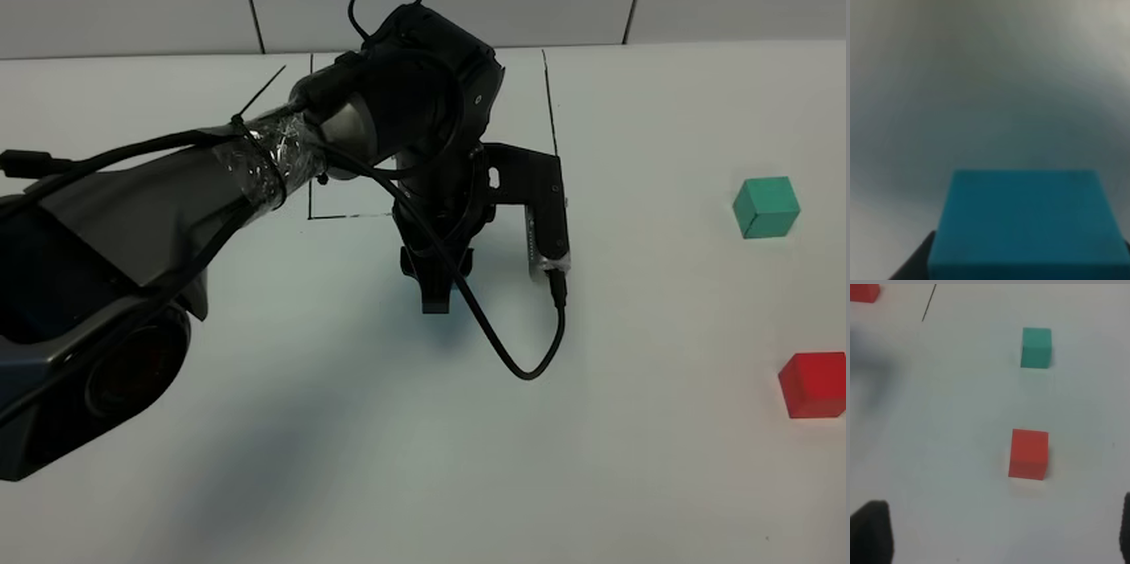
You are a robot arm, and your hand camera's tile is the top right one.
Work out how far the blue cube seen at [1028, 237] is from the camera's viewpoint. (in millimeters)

79

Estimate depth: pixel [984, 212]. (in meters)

0.088

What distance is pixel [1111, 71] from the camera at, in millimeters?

109

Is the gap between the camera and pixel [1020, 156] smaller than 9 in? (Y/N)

Y

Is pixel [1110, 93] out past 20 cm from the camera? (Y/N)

N

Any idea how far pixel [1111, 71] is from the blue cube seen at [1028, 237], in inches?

2.4

